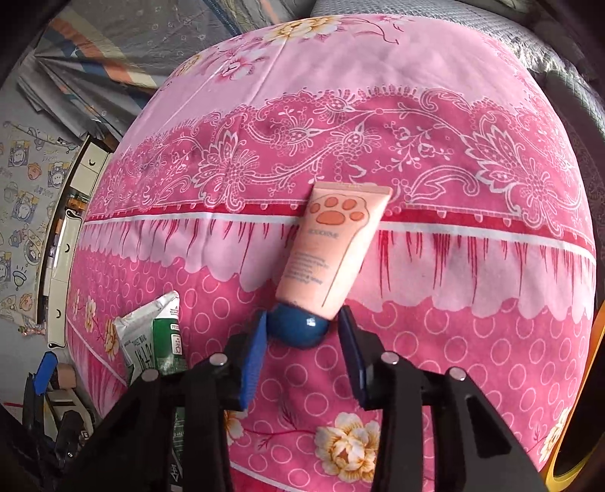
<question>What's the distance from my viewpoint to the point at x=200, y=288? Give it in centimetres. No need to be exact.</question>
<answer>16 cm</answer>
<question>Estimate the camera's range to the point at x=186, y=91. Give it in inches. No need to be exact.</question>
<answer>11 in</answer>
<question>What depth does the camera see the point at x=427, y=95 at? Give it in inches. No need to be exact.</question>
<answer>5 in</answer>
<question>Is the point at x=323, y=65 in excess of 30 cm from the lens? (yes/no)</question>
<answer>no</answer>
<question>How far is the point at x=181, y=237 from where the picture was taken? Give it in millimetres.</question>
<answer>178 mm</answer>
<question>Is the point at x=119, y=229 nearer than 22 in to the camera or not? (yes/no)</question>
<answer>yes</answer>
